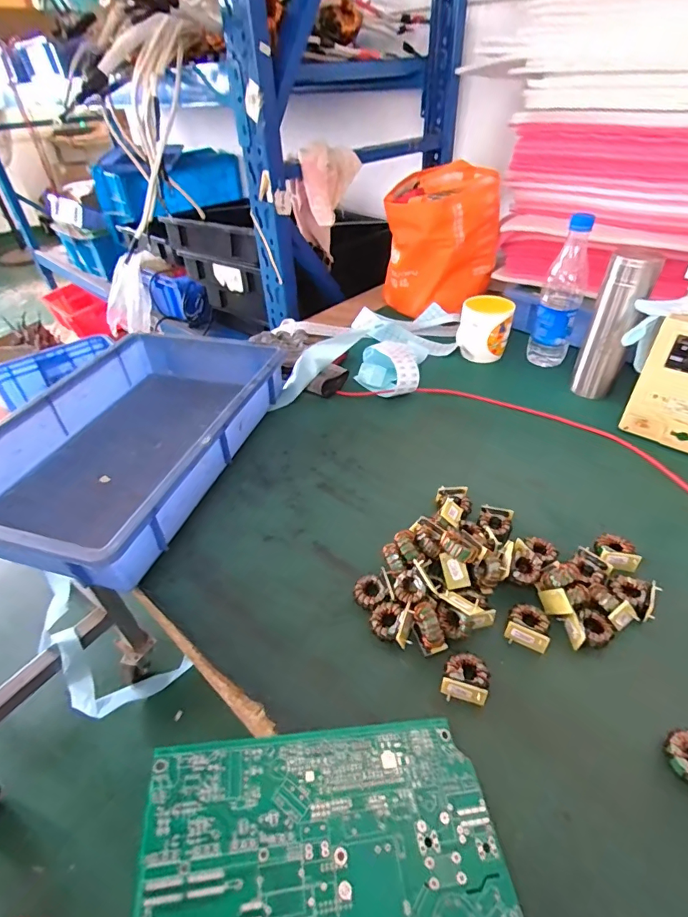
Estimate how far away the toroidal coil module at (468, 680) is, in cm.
38.1
